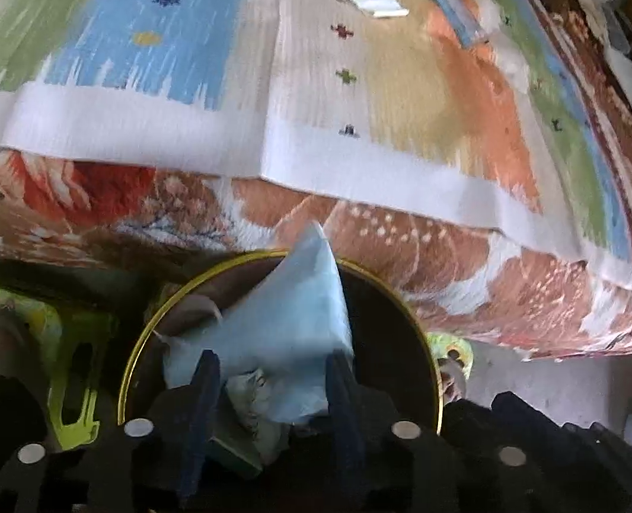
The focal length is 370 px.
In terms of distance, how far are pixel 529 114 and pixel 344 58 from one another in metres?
0.270

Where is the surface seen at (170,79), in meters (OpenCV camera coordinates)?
(-0.087, -0.112, 0.194)

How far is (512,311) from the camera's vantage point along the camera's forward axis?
33.1 cm

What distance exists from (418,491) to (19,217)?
277 mm

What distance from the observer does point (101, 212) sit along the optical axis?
197mm

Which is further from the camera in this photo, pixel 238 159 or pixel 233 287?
pixel 233 287

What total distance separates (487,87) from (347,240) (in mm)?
256

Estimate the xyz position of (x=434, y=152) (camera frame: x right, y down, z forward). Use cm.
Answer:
(8.9, -7.7, 25.4)

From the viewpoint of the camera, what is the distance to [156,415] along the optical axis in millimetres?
83

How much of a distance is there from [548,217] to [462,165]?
13.9cm

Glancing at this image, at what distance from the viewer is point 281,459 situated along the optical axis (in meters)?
0.382

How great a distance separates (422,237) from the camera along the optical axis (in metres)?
0.254

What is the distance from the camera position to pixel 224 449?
341mm

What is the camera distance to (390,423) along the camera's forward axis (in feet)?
0.273

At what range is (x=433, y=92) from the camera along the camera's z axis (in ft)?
0.931

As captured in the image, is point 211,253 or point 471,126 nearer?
point 211,253

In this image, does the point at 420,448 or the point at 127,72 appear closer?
the point at 420,448
